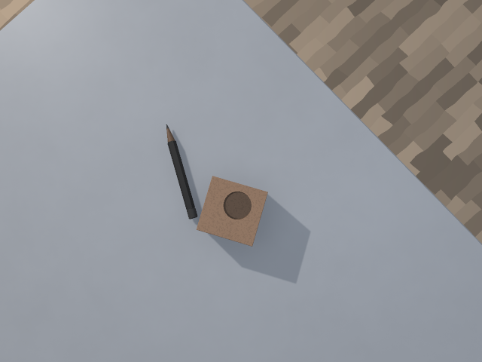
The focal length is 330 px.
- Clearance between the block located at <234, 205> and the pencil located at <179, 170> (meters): 0.007
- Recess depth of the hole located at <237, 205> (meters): 0.028
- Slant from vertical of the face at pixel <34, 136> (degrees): 90
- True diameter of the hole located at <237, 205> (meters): 0.031
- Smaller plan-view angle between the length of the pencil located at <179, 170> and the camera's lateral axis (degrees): 73
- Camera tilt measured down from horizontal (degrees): 86
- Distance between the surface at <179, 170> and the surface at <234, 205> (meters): 0.077
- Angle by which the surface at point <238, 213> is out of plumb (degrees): 90
